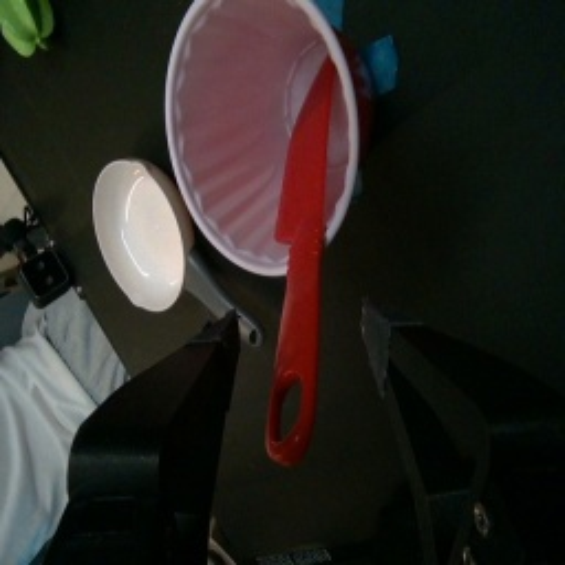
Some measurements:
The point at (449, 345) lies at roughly 4.0 in from the camera.
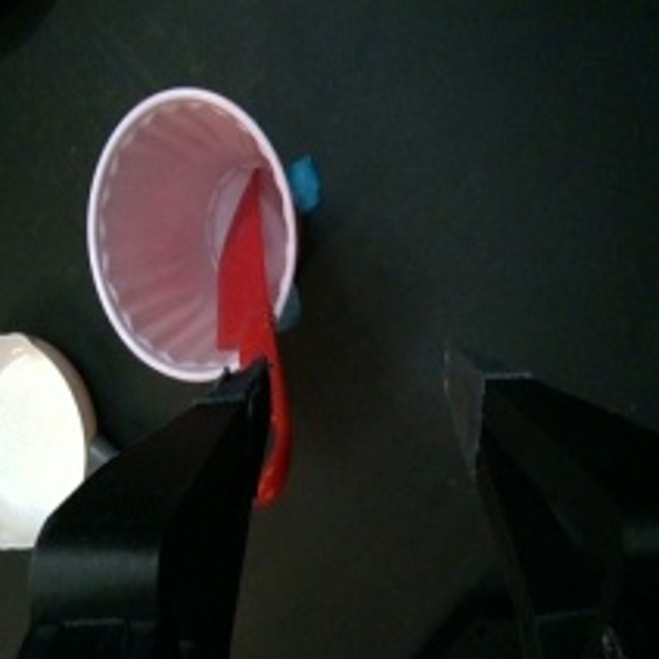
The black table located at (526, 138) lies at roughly 11.4 in from the camera.
